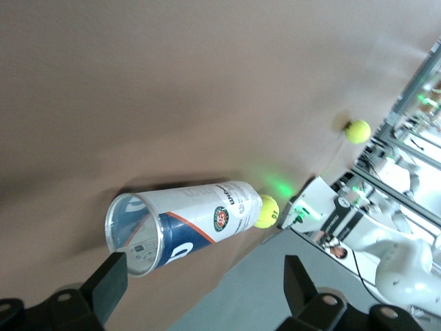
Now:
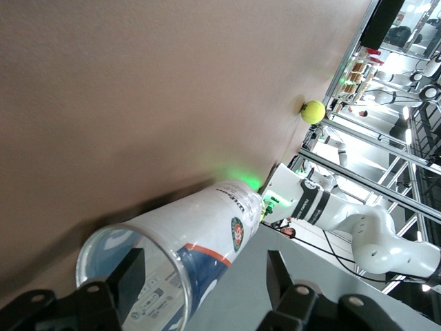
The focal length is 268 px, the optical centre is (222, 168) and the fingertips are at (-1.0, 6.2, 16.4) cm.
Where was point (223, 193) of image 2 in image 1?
[219, 188]
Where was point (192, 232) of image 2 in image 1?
[176, 206]
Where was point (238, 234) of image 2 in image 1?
[220, 219]
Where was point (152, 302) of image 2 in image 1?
[152, 253]
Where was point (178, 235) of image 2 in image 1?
[165, 206]
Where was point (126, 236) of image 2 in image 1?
[142, 206]
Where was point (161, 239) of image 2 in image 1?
[153, 207]
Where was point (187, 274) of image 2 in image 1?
[164, 232]
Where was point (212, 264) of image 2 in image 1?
[189, 232]
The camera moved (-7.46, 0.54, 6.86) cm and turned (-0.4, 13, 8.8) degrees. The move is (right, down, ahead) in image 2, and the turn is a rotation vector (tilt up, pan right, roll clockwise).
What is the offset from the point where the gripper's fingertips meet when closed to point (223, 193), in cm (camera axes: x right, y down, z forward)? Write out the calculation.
Match in image 1: (219, 188)
Lens distortion: small
Corrected for the turn = (219, 188) rotated by (0.4, -13, -8.8) degrees = (160, 192)
Disparity in x = 160 − 223 = -63 px
Pixels from centre = 160 − 222 = -62 px
Depth = (focal length × move right − pixels from centre × move ahead) / disparity = (268 × (-7.46) − (-62) × 6.86) / (-63) = (-1999.28 − (-425.32)) / (-63) = -1573.96 / (-63) = 25.0 cm
Right of the camera = (x − centre x) × depth / focal length = (223 − 222) × 25.0 / 268 = 0.1 cm
Down from the camera = (y − centre y) × depth / focal length = (193 − 168) × 25.0 / 268 = 2.3 cm
From the fingertips = (right, down, depth) − fingertips = (0.1, 2.3, 25.0) − (-1.0, 6.2, 16.4) = (1.1, -3.9, 8.6) cm
Between the fingers? no
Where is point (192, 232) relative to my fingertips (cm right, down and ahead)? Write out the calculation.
Match in image 1: (176, 206)
Lens distortion: small
Corrected for the turn = (176, 206) rotated by (0.4, -13, -8.8) degrees = (117, 218)
Disparity in x = 117 − 192 = -75 px
Pixels from centre = 117 − 222 = -105 px
Depth = (focal length × move right − pixels from centre × move ahead) / disparity = (268 × (-7.46) − (-105) × 6.86) / (-75) = (-1999.28 − (-720.3)) / (-75) = -1278.98 / (-75) = 17.1 cm
Right of the camera = (x − centre x) × depth / focal length = (192 − 222) × 17.1 / 268 = -1.9 cm
Down from the camera = (y − centre y) × depth / focal length = (232 − 168) × 17.1 / 268 = 4.1 cm
From the fingertips = (right, down, depth) − fingertips = (-1.9, 4.1, 17.1) − (-1.0, 6.2, 16.4) = (-0.9, -2.1, 0.7) cm
Between the fingers? no
